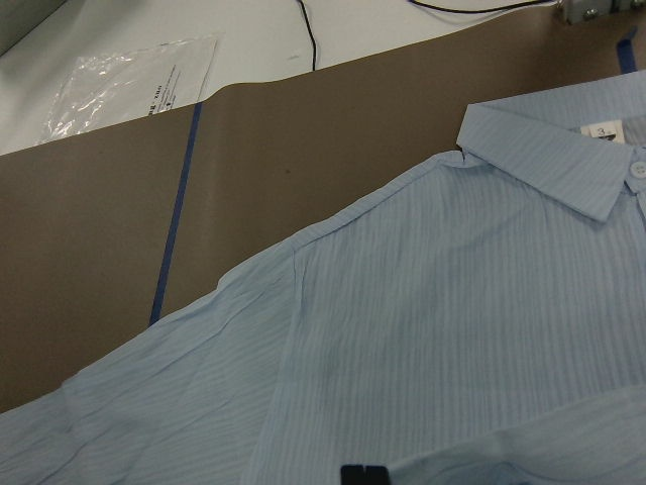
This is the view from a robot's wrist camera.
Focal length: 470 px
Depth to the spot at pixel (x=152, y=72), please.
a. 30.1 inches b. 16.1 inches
a.
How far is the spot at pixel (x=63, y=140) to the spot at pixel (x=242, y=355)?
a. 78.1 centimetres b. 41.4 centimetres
b.
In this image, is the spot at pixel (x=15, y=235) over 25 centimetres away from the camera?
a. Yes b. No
a.
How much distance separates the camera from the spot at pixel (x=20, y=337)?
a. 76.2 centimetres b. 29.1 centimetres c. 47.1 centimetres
c.
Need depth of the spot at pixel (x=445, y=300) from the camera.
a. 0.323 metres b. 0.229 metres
a.
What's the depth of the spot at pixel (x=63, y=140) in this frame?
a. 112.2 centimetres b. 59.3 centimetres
b.
